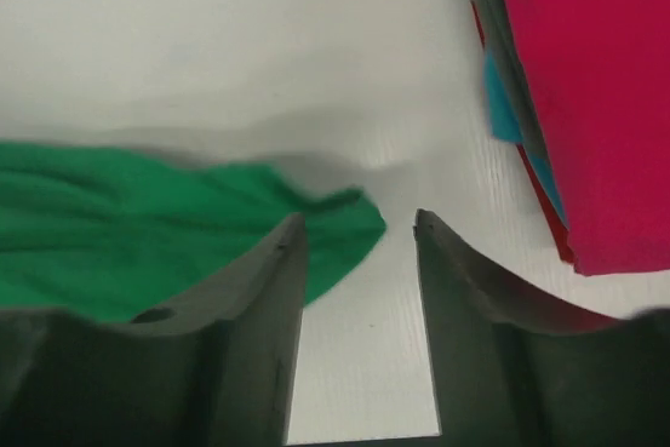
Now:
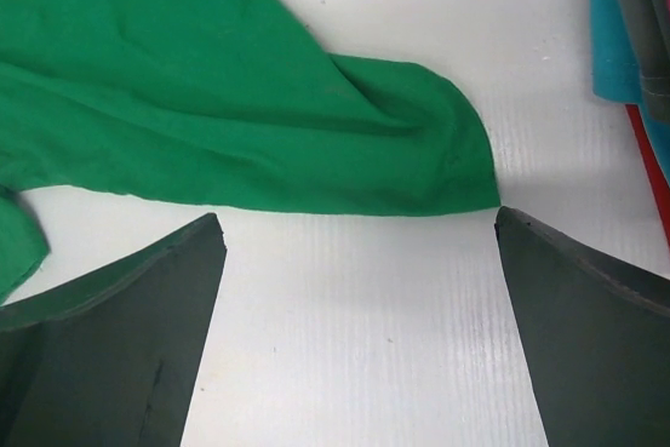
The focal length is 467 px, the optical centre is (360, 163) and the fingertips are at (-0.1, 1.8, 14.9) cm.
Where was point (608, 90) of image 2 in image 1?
[503, 133]
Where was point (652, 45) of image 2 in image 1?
[525, 115]
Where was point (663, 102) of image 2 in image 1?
[535, 146]
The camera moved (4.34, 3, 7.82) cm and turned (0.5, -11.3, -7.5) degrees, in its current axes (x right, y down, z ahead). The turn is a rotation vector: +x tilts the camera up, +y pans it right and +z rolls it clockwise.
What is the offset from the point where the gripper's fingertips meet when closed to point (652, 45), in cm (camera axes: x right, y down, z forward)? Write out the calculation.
Same point in image 1: (525, 115)
Lens distortion: small
With the camera's turn undone = (525, 115) rotated by (-0.5, 11.3, 7.5) degrees = (643, 145)
Shift in y = 145 - 45 = 100 px
Pixels from centre = 145 - 163 = -18 px
Depth = (focal length · move down - pixels from centre · move ahead) / shift = (467 · 3 - (-18) · 7.82) / 100 = (1401 - (-140.76)) / 100 = 1541.76 / 100 = 15.4 cm
Right of the camera ≈ 9.8 cm
Down from the camera ≈ -3.9 cm
Offset = (right, down, depth) - fingertips = (9.8, -3.9, 15.4) - (-0.1, 1.8, 14.9) = (9.9, -5.7, 0.5) cm
Would the fingertips close on that exact spot? no
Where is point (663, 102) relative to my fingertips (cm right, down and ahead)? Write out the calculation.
Same point in image 1: (535, 146)
Lens distortion: small
With the camera's turn undone = (535, 146) rotated by (-0.5, 11.3, 7.5) degrees = (650, 180)
Shift in y = 180 - 102 = 78 px
Pixels from centre = 180 - 163 = 17 px
Depth = (focal length · move down - pixels from centre · move ahead) / shift = (467 · 3 - 17 · 7.82) / 78 = (1401 - 132.94) / 78 = 1268.06 / 78 = 16.3 cm
Right of the camera = (x - centre x) · depth / focal length = (663 - 360) · 16.3 / 467 = 10.6 cm
Down from the camera = (y - centre y) · depth / focal length = (102 - 163) · 16.3 / 467 = -2.1 cm
Offset = (right, down, depth) - fingertips = (10.6, -2.1, 16.3) - (-0.1, 1.8, 14.9) = (10.7, -3.9, 1.4) cm
Would the fingertips close on that exact spot? no
